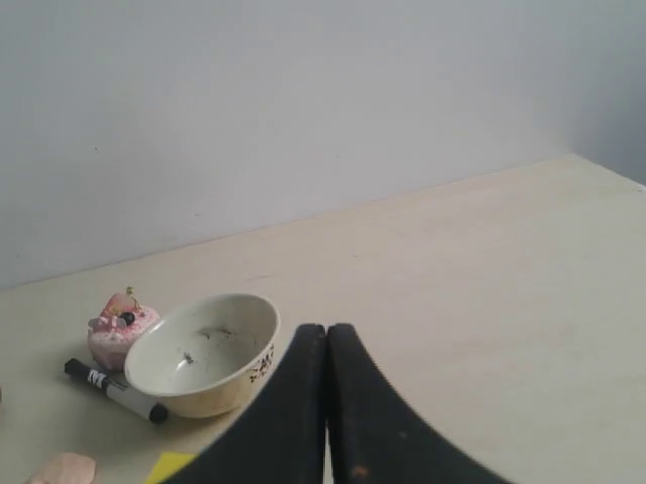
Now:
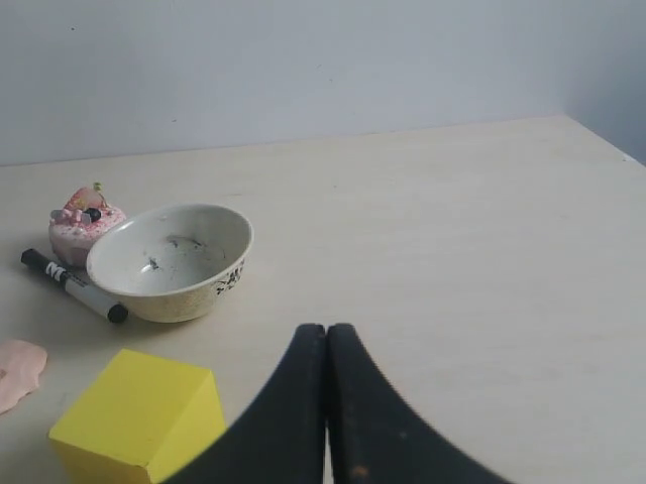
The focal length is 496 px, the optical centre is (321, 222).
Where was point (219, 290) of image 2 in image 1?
[252, 378]
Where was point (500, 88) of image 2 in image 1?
[501, 139]
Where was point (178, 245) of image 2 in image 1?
[210, 337]
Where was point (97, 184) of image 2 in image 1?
[129, 288]
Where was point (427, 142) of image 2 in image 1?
[439, 200]
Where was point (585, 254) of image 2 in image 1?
[614, 293]
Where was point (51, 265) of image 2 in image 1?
[93, 373]
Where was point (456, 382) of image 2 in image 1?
[501, 446]
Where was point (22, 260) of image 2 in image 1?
[65, 371]
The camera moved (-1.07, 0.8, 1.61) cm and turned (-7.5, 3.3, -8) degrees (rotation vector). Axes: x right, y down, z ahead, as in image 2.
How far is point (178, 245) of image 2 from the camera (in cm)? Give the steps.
Same point in image 1: (210, 337)
Lens distortion: small
With the camera's turn undone = (210, 337) rotated by (7.5, -3.3, 8) degrees = (172, 253)
Disparity in y = 253 - 245 = 8 px, too small to triangulate
Estimated depth: about 45.6 cm
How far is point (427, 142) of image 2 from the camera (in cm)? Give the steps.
Same point in image 1: (439, 200)
Lens distortion: small
With the camera's turn undone = (439, 200) rotated by (7.5, -3.3, 8) degrees = (417, 150)
Disparity in x = 417 - 427 = -10 px
Pixels from centre = 417 - 321 = 96 px
Depth = (focal length * move right - pixels from centre * move ahead) / disparity = (496 * (-1.07) - 96 * 1.61) / (-10) = (-530.72 - 154.56) / (-10) = -685.28 / (-10) = 68.5 cm
